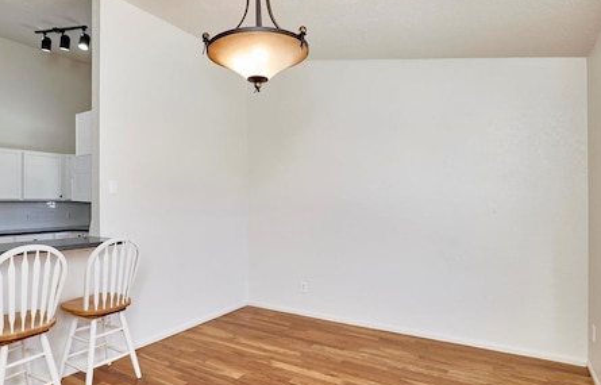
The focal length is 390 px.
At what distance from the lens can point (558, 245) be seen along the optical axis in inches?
129

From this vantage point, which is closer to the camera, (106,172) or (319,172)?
(106,172)

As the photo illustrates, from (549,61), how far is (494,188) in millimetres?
1087

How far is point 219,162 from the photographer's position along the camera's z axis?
4184mm

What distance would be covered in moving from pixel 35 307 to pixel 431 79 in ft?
11.8

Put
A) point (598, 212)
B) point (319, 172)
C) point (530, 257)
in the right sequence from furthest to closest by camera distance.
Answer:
point (319, 172)
point (530, 257)
point (598, 212)

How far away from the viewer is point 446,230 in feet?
12.0

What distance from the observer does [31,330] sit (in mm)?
1964

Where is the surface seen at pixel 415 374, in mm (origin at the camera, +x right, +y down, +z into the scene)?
(830, 1339, 2873)

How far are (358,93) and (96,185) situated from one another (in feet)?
8.55

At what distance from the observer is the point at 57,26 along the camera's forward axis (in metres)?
3.95

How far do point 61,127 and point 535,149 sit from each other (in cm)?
563

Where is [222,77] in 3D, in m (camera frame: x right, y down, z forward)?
(-0.87, -1.25, 4.23)

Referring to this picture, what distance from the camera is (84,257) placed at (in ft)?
9.01

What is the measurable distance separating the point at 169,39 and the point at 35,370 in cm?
287

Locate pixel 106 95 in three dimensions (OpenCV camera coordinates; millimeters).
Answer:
(-1524, -757, 2935)

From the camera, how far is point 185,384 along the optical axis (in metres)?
2.56

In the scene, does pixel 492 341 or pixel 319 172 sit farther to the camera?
pixel 319 172

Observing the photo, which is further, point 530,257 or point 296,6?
point 530,257

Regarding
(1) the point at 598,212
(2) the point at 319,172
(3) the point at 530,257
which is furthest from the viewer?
(2) the point at 319,172

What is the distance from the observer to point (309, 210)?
14.0ft

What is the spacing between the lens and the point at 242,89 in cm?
456

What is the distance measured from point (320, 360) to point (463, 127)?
2.37 meters
